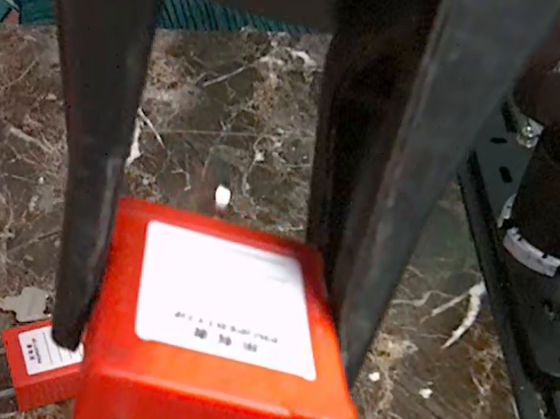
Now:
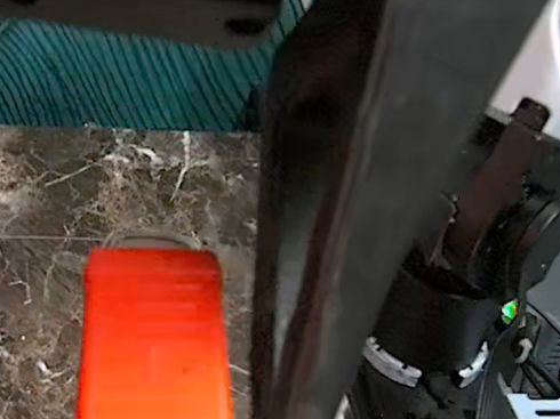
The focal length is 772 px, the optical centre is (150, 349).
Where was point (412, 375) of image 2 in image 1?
[550, 264]
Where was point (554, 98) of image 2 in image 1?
out of view
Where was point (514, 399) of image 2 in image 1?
out of view
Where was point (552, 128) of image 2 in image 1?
out of view
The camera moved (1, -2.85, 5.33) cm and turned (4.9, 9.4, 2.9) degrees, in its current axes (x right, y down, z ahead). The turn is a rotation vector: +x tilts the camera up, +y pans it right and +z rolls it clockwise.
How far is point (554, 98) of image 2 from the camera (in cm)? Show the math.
In image 1: out of view, so can't triangulate
Depth by eye: about 31.3 cm
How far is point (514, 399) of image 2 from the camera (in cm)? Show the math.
In image 1: out of view, so can't triangulate
Depth by eye: about 42.2 cm
